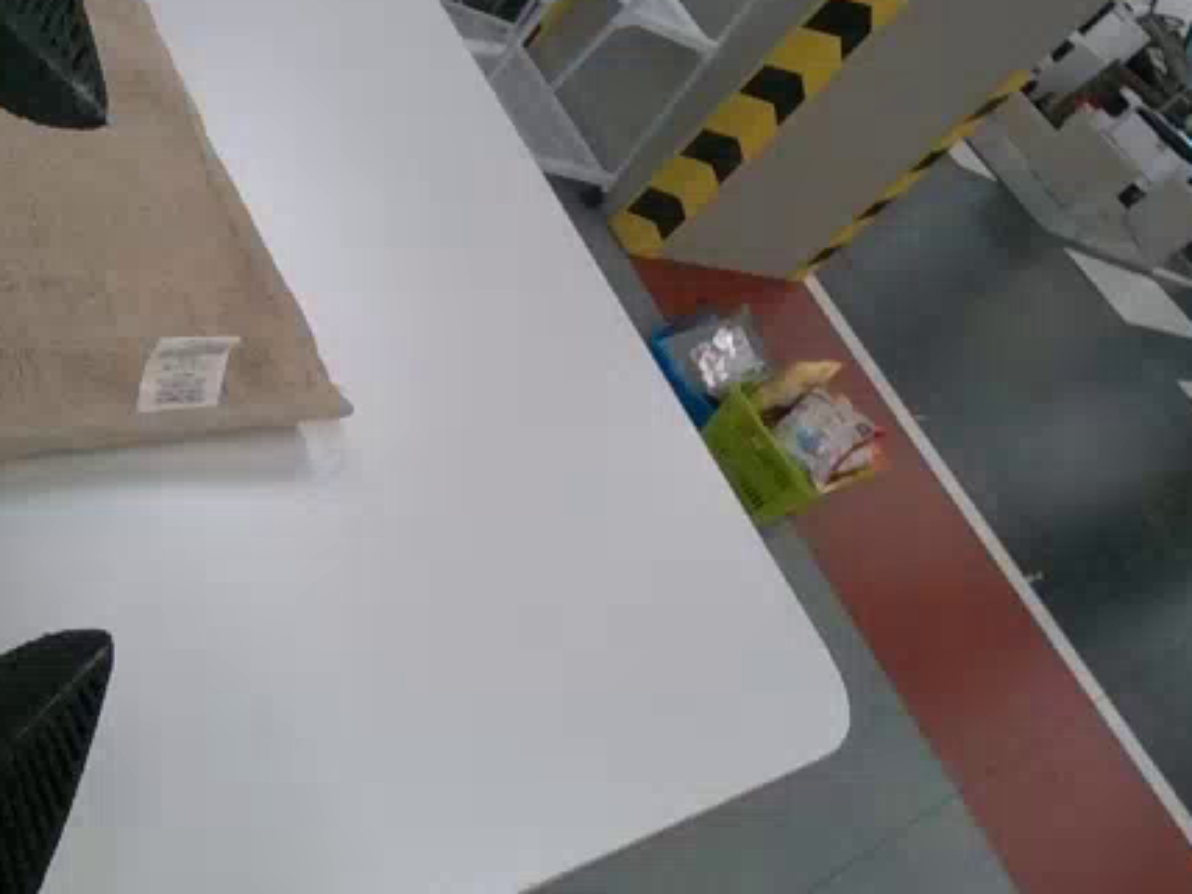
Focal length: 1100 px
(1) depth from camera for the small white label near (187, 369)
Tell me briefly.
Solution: The small white label near (187, 369) has a depth from the camera of 35.0 centimetres.
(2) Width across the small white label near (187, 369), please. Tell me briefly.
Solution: Measured across, the small white label near (187, 369) comes to 2.6 centimetres.
